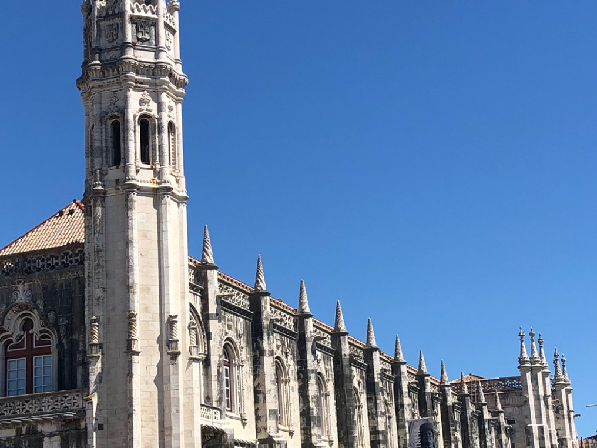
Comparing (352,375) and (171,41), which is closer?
(171,41)

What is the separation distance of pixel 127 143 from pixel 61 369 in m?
8.35

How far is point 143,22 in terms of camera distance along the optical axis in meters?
42.2

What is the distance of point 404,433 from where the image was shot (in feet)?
194

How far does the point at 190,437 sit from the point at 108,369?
3.53 m

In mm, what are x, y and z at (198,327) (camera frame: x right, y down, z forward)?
(-3719, 3828, 42203)

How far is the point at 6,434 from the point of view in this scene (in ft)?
123

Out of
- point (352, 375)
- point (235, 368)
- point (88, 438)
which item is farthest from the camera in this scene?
point (352, 375)

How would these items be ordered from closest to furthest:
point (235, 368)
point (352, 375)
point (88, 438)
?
point (88, 438) → point (235, 368) → point (352, 375)

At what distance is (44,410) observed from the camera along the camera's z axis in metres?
37.6

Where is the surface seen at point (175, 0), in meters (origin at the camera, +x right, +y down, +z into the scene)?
(-4.67, -8.51, 43.78)

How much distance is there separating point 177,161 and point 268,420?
1114 centimetres

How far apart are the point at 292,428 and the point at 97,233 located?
13.8 meters

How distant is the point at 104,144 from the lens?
4091 cm

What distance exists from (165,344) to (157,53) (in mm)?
10949

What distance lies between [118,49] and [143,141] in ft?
11.5

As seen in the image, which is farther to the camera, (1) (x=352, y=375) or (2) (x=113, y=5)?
(1) (x=352, y=375)

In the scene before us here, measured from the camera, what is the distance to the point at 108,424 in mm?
37297

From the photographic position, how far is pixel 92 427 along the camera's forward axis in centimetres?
3682

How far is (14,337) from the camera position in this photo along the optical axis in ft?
136

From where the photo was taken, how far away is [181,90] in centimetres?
4263

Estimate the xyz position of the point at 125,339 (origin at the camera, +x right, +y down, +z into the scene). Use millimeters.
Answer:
(-5801, 3871, 38085)

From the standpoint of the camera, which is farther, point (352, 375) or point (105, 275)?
point (352, 375)
